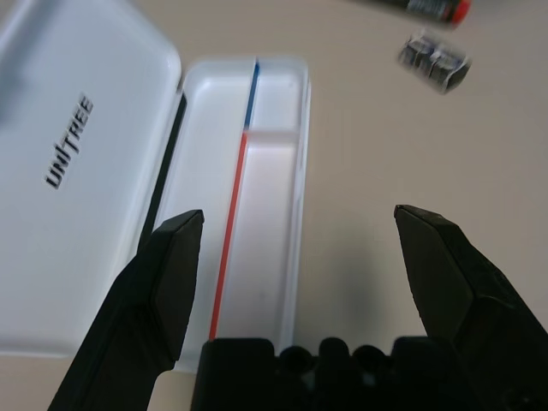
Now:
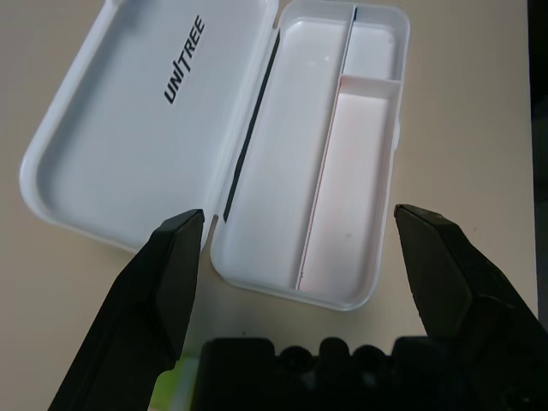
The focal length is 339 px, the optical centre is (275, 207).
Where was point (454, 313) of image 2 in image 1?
on the gripper
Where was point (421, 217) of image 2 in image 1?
on the gripper
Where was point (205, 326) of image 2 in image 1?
out of view
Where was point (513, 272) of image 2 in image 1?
out of view
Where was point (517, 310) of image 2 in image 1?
on the gripper
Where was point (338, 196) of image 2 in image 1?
hidden
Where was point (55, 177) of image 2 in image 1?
hidden
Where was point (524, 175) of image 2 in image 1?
out of view
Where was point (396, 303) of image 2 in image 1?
out of view
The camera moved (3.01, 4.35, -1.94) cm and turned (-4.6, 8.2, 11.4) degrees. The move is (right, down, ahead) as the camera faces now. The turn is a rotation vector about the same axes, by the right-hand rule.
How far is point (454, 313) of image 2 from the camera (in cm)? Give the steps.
In image 1: it moves with the camera, so can't triangulate
Depth by eye ~ 8.3 cm
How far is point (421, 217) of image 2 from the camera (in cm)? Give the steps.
In image 1: it moves with the camera, so can't triangulate
Depth by eye ~ 10.4 cm
